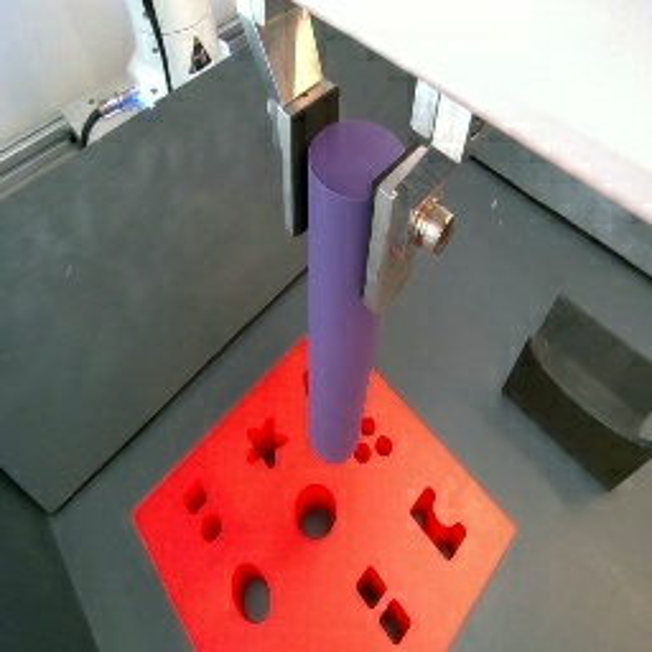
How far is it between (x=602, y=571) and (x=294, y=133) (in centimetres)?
40.0

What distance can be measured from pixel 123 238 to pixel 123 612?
267 millimetres

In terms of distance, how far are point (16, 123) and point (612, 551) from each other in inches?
37.23

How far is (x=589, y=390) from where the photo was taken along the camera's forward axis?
1.402ft

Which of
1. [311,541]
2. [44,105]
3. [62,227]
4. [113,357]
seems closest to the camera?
[311,541]

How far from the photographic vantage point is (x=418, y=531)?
32.5cm

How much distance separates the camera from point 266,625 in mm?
300

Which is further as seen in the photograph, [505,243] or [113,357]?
[505,243]

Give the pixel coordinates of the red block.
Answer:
[306, 523]

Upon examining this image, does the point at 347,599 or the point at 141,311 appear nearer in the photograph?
the point at 347,599

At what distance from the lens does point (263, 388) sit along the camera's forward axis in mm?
390

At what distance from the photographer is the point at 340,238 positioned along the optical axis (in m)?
0.135

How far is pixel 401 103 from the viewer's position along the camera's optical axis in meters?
0.603

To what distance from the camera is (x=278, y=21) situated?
12.0 cm

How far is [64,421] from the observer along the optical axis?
387 mm

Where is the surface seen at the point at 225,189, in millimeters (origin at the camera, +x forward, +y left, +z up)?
(458, 107, 120)

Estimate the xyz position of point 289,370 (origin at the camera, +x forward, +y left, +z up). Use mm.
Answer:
(398, 29, -31)

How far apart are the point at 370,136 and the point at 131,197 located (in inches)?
13.63
